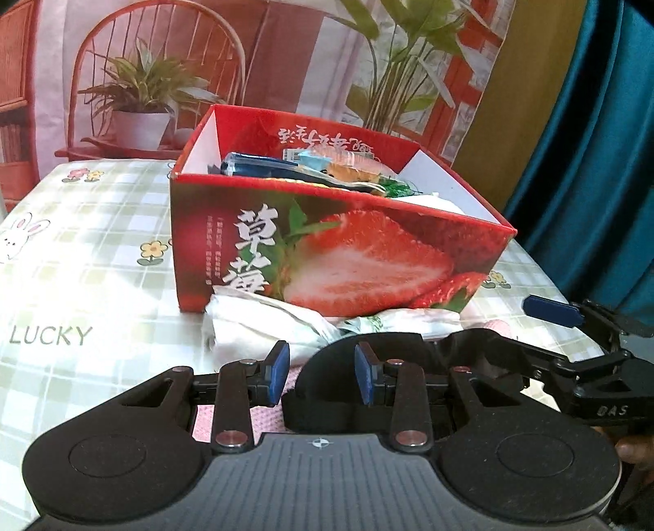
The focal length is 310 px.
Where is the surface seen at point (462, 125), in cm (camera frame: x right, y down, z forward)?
(33.4, -35.6, 60.2)

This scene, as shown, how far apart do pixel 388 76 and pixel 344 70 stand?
9.2cm

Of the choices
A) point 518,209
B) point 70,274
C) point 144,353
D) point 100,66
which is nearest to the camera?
point 144,353

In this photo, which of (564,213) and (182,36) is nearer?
(182,36)

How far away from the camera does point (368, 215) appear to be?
21.7 cm

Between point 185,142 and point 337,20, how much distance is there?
0.404 m

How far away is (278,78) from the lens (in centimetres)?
50.7

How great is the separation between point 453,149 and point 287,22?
18.72 inches

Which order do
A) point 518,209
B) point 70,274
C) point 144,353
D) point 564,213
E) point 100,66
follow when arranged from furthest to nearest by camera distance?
1. point 518,209
2. point 564,213
3. point 100,66
4. point 70,274
5. point 144,353

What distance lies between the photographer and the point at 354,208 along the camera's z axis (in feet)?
0.688

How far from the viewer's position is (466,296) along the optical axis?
31.6 centimetres

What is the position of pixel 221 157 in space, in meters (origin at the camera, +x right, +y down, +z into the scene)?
(-0.135, -0.161, 0.378)

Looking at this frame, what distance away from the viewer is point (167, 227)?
1.090ft

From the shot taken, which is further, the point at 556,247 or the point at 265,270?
the point at 556,247

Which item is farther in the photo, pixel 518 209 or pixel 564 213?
pixel 518 209

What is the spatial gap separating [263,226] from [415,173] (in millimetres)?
298

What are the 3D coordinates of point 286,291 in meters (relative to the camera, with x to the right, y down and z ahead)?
(-0.029, 0.013, 0.254)

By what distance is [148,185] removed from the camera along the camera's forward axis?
0.393 meters

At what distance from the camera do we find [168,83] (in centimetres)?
46.9

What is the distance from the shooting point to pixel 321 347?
228 millimetres

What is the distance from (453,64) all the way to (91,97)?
0.796 meters

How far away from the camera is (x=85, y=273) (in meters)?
0.244

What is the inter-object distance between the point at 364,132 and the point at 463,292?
10.00 inches
